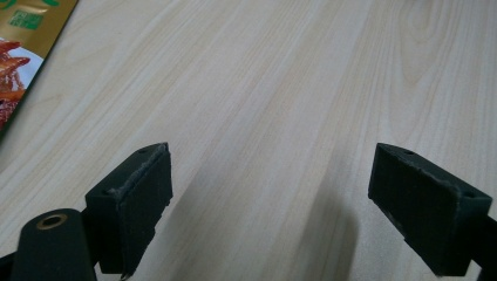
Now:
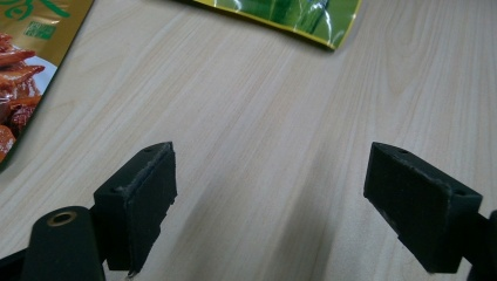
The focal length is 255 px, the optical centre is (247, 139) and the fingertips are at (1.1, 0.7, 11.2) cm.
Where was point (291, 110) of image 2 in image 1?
[296, 102]
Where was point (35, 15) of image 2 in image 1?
[21, 4]
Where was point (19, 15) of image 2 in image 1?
[4, 4]
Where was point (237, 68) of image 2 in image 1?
[237, 57]
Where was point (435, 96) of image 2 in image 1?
[455, 85]
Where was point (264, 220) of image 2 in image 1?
[266, 224]
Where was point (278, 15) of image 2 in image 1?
out of view
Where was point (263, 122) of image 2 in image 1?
[265, 115]
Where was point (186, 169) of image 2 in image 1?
[181, 167]
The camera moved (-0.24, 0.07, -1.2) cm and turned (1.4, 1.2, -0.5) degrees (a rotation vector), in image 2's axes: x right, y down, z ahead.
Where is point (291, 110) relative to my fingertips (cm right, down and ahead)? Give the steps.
Match in image 1: (296, 102)
Lens distortion: small
Without the rotation = (296, 102) rotated by (-1.4, -1.2, 0.5) degrees = (291, 109)
Disparity in y = 109 - 110 = -1 px, too small to triangulate
Depth by eye ≈ 15.0 cm
Right of the camera = (x - centre x) × depth / focal length = (291 - 247) × 15.0 / 255 = 2.6 cm
Down from the camera = (y - centre y) × depth / focal length = (110 - 139) × 15.0 / 255 = -1.7 cm
Offset = (right, down, depth) - fingertips = (2.6, -1.7, 15.0) - (1.1, 0.7, 11.2) = (1.5, -2.4, 3.8) cm
If I closed now, would that point be between the fingertips? no
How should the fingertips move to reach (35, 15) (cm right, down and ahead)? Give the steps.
Match in image 1: (21, 4)
Lens distortion: small
Without the rotation = (21, 4) rotated by (-1.4, -1.2, 0.5) degrees = (15, 7)
Disparity in x = 15 - 35 = -20 px
Pixels from centre = 15 - 247 = -232 px
Depth = (focal length × move right - pixels from centre × move ahead) / disparity = (255 × (-0.24) - (-232) × (-1.2)) / (-20) = (-61.2 - 278.4) / (-20) = -339.6 / (-20) = 17.0 cm
Right of the camera ≈ -14.3 cm
Down from the camera ≈ -8.3 cm
Offset = (right, down, depth) - fingertips = (-14.3, -8.3, 17.0) - (1.1, 0.7, 11.2) = (-15.4, -9.0, 5.8) cm
If I closed now, would that point be between the fingertips? no
